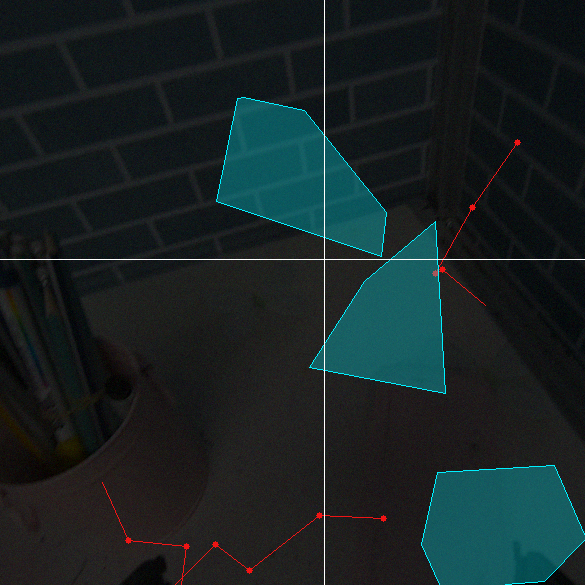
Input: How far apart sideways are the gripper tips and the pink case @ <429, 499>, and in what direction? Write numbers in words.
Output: six centimetres right
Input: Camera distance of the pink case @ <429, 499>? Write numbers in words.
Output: twenty-seven centimetres
